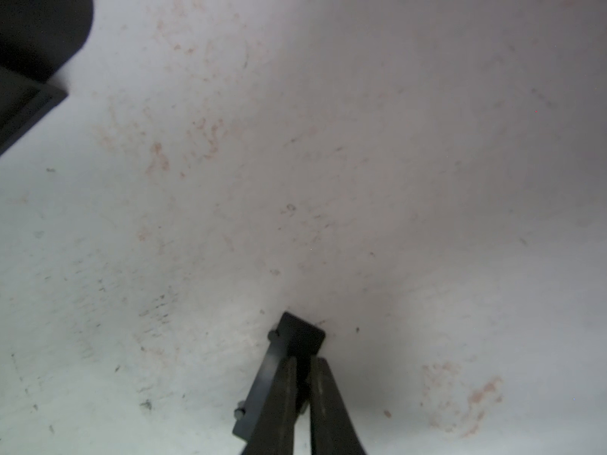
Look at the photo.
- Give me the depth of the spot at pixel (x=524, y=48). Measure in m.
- Approximately 0.077 m
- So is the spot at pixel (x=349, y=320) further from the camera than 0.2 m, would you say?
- No
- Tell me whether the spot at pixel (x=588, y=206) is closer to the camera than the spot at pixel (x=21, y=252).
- Yes
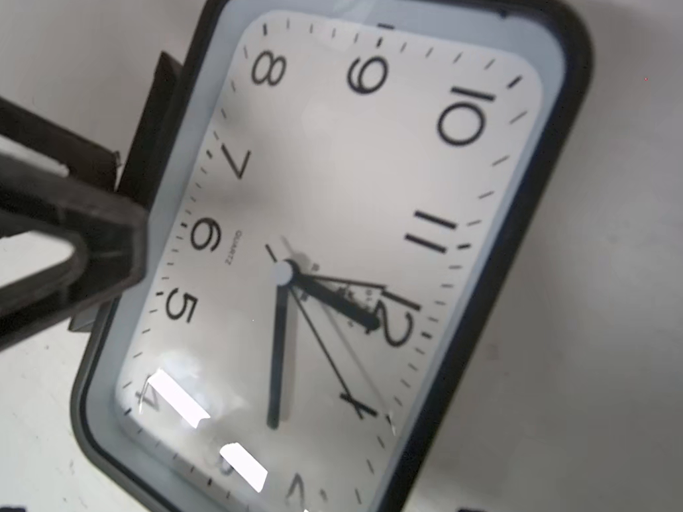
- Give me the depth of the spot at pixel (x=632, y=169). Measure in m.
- Approximately 0.142 m
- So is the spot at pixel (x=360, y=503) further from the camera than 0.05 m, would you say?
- Yes
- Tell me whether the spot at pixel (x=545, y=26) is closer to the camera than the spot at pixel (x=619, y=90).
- Yes
